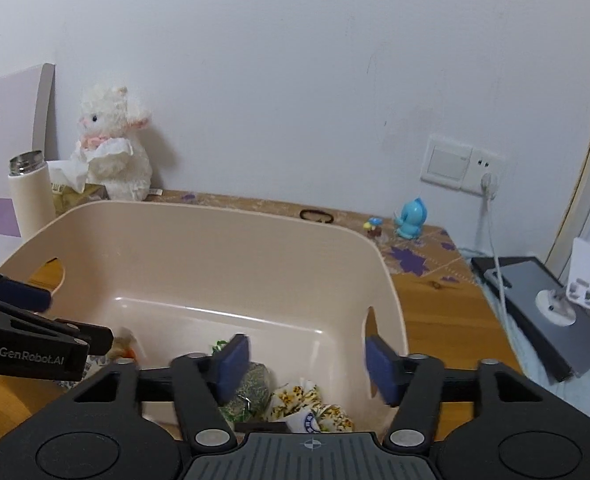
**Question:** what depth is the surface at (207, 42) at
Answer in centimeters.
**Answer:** ~48.2 cm.

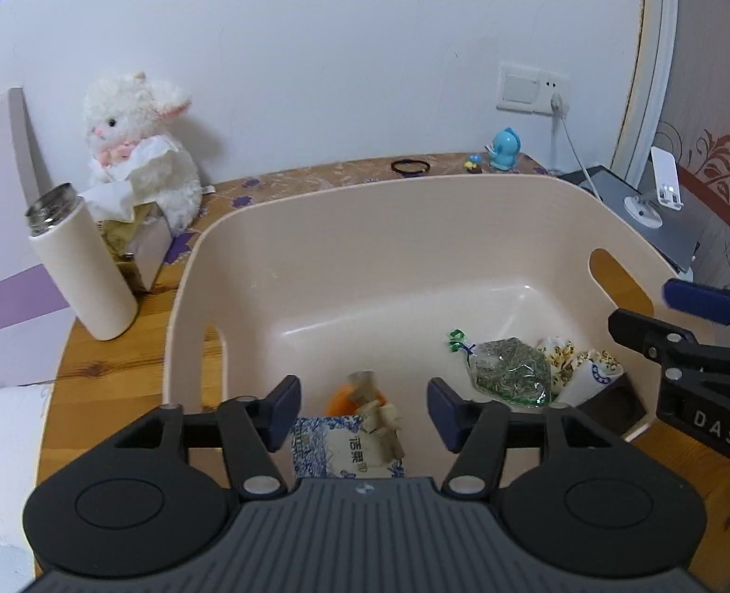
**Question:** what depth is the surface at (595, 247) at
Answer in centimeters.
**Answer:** ~23.7 cm.

